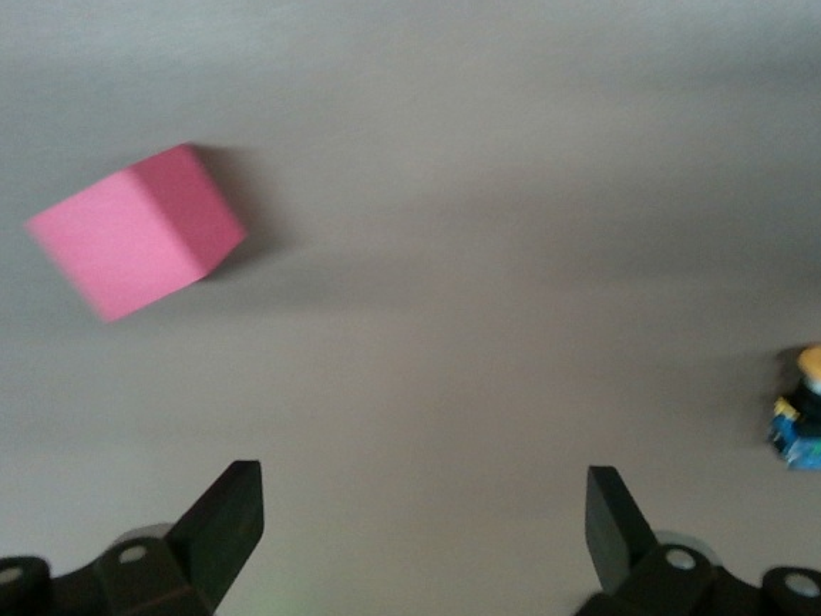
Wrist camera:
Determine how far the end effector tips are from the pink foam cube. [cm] Approximately 18.3 centimeters.
